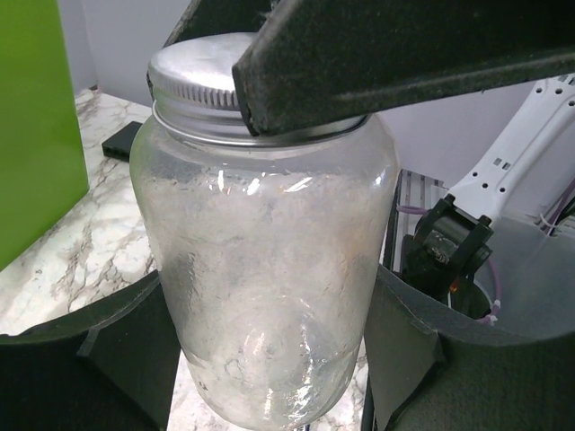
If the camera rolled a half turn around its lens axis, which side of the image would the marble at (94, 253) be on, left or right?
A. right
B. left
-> A. right
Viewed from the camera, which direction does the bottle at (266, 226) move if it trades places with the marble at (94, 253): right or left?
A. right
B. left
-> B. left
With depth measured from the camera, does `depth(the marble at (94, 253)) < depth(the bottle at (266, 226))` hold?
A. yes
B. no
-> B. no
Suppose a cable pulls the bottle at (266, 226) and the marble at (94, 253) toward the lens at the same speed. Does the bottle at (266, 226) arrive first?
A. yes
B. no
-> A. yes
